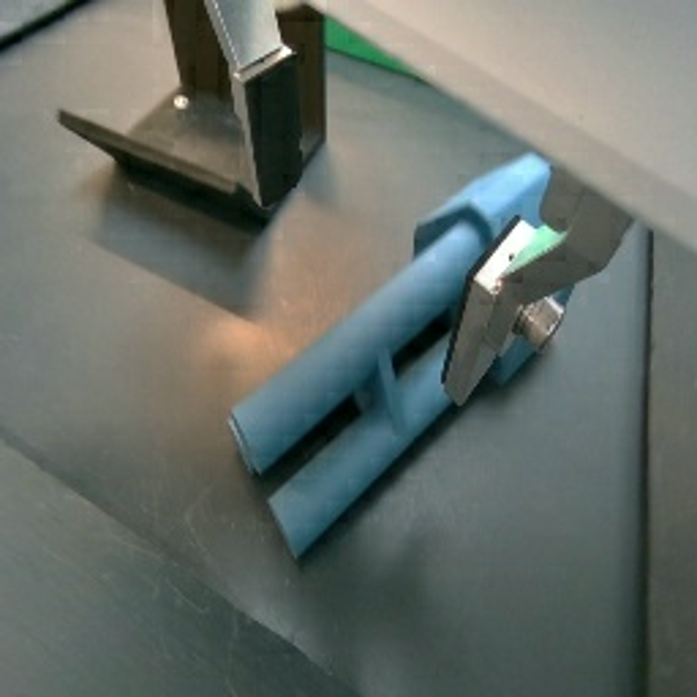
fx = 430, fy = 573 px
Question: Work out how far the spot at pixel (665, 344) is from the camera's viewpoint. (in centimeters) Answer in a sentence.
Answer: Measured from the camera, the spot at pixel (665, 344) is 19.7 cm away.

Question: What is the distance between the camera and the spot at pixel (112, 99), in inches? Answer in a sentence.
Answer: Seen from the camera, the spot at pixel (112, 99) lies at a depth of 12.6 in.

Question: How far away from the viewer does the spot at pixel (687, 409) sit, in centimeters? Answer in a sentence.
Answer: From the lens, the spot at pixel (687, 409) is about 17.2 cm away.

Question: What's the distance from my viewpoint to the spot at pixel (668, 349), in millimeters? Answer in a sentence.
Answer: The range from the camera to the spot at pixel (668, 349) is 194 mm.

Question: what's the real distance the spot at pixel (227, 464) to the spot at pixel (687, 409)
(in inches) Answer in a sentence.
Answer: Taking depth into account, the spot at pixel (227, 464) and the spot at pixel (687, 409) are 7.5 in apart.

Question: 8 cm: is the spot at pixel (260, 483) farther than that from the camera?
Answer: yes

